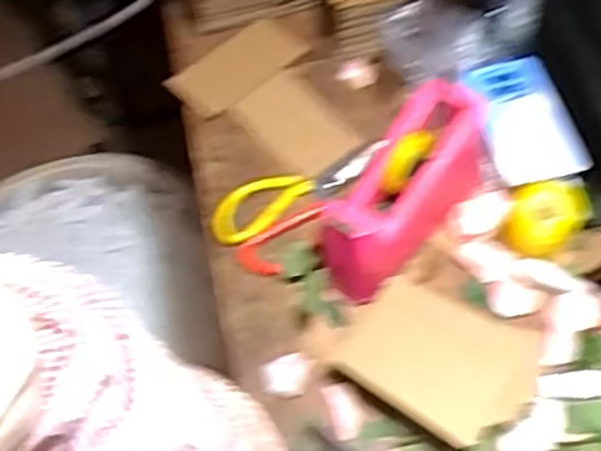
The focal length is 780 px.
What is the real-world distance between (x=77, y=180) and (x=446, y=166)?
0.836m

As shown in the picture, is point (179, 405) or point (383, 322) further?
point (383, 322)

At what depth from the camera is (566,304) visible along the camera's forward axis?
0.722m

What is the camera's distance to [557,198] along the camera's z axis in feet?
2.423

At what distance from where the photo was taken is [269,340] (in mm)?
742

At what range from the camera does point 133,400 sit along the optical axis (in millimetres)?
438

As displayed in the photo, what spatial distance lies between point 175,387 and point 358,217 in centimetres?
28.0

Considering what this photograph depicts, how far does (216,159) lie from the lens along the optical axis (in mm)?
846

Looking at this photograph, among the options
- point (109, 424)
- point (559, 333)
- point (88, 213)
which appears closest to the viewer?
point (109, 424)

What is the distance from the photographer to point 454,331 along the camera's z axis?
71.9 cm

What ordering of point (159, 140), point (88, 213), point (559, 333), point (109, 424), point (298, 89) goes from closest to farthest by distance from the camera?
point (109, 424) → point (559, 333) → point (298, 89) → point (88, 213) → point (159, 140)

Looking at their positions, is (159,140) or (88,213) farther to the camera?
(159,140)

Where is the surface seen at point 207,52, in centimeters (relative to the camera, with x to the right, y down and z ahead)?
(-10.7, -19.7, 92.8)

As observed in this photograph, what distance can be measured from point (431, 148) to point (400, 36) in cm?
13.7

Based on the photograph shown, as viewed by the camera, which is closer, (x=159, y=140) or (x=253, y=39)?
(x=253, y=39)

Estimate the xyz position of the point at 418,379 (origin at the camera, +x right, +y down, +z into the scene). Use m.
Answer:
(0.107, 0.140, 0.698)

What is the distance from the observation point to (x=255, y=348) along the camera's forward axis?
2.439 feet

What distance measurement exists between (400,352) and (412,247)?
0.325 ft

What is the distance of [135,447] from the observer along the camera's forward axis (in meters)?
0.434

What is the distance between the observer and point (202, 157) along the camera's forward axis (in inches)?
33.66

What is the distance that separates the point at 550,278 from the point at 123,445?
456 mm

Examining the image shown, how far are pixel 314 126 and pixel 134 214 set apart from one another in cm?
60.1

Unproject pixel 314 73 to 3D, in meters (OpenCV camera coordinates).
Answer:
(0.015, -0.166, 0.886)
